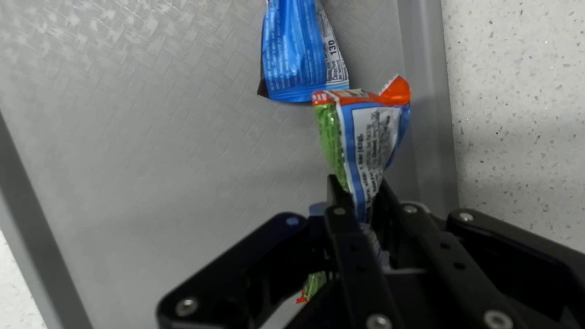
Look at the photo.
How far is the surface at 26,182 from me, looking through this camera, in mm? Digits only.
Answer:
232
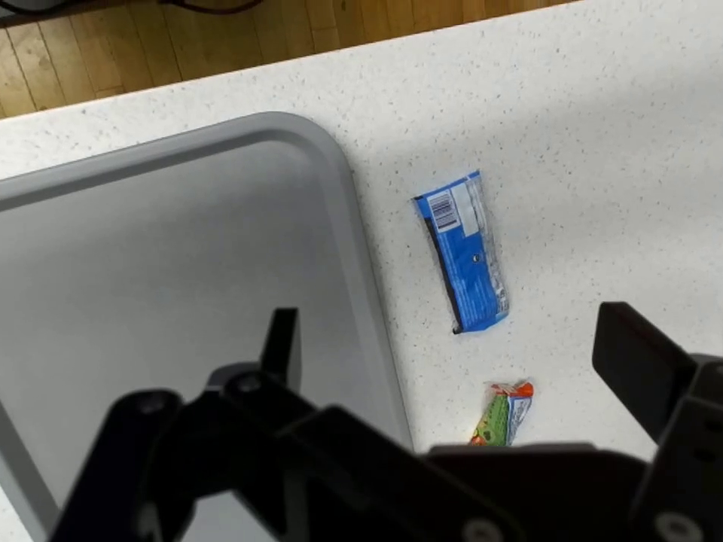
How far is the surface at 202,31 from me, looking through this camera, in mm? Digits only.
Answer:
1113
